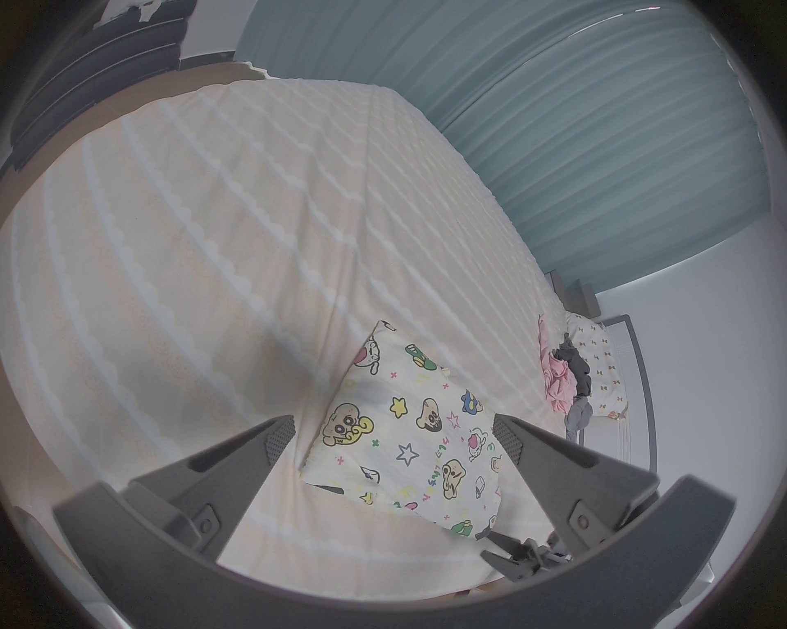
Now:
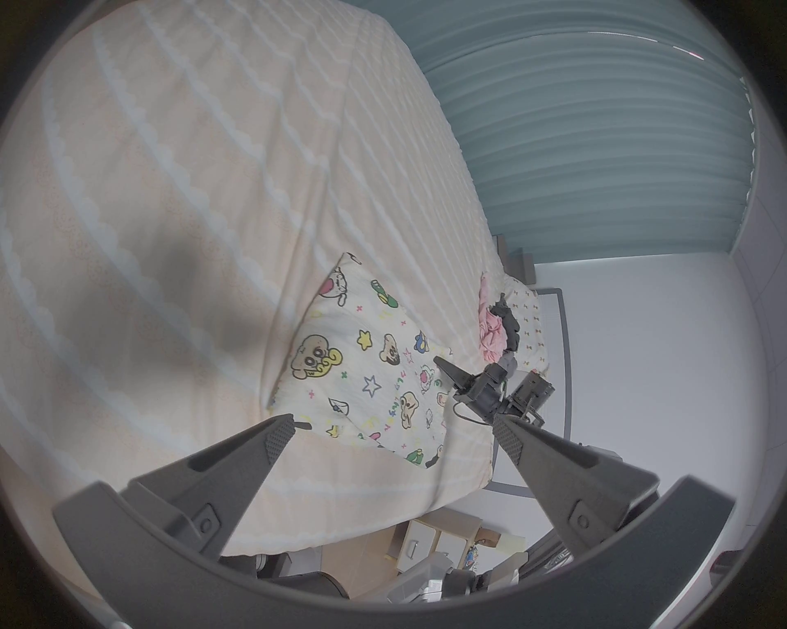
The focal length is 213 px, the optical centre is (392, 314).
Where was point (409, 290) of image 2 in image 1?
[454, 349]
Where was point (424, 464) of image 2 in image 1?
[474, 536]
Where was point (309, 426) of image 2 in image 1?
[340, 491]
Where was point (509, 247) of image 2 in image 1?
[565, 282]
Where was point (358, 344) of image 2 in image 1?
[391, 412]
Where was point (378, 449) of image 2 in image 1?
[418, 519]
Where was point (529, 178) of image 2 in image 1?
[568, 206]
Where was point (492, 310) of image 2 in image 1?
[556, 354]
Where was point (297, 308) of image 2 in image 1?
[333, 377]
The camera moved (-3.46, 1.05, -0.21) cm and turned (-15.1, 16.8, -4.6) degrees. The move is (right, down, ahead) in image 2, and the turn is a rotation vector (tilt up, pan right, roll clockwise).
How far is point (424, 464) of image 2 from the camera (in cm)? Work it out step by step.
Match in image 1: (474, 536)
Lens distortion: too large to triangulate
Depth ≈ 30.1 cm
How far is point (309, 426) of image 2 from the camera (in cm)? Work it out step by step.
Match in image 1: (340, 491)
Lens distortion: too large to triangulate
Depth ≈ 18.4 cm
